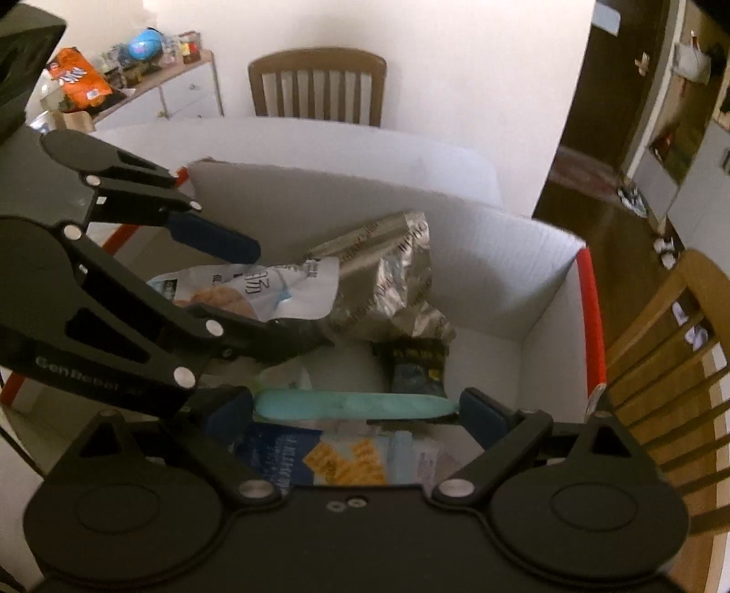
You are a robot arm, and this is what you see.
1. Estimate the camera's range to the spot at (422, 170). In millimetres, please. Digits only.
406
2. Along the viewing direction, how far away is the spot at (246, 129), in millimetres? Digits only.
490
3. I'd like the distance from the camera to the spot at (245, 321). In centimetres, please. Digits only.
12.5
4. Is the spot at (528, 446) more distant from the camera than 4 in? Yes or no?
No.
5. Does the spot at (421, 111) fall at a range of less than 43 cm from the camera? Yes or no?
No.
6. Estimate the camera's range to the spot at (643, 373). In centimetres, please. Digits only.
46.9
